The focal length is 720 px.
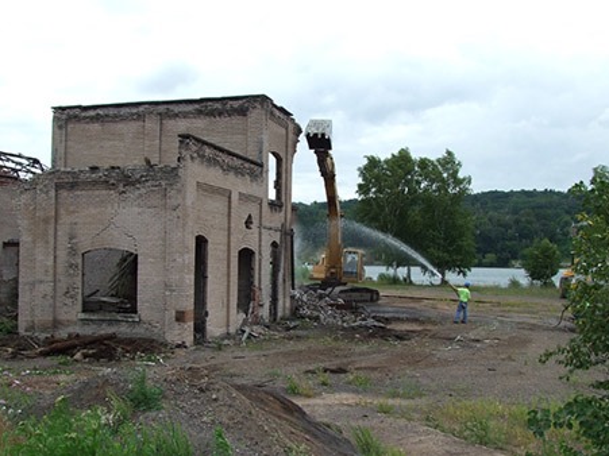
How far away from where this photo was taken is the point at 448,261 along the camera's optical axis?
55945 mm

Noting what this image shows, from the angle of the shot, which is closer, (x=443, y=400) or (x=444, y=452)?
(x=444, y=452)

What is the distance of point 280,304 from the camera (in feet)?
80.0

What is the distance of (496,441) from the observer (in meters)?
9.19

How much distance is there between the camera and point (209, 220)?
1945cm

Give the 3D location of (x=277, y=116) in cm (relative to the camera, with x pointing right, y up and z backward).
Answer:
(-90, 369, -2392)

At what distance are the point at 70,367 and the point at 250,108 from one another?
10641 millimetres

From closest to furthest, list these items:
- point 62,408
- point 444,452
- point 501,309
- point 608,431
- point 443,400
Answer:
point 608,431 → point 62,408 → point 444,452 → point 443,400 → point 501,309

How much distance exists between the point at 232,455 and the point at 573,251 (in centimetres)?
324

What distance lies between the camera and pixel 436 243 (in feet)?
185

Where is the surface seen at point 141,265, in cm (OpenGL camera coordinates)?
(-413, -94, -1807)

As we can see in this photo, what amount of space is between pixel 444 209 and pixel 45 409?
50905 millimetres

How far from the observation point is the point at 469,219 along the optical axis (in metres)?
57.8

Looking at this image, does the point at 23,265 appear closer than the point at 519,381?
No

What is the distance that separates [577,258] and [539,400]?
681 cm

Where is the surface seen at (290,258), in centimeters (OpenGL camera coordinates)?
(-48, -107, -2542)

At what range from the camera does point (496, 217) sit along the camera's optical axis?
7926 cm

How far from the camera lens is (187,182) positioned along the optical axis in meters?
18.0

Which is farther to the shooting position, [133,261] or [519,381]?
[133,261]

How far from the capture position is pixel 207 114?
2282cm

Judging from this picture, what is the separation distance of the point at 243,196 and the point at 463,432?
42.7 feet

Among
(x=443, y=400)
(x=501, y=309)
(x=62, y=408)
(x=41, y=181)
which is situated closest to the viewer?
(x=62, y=408)

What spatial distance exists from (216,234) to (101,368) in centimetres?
624
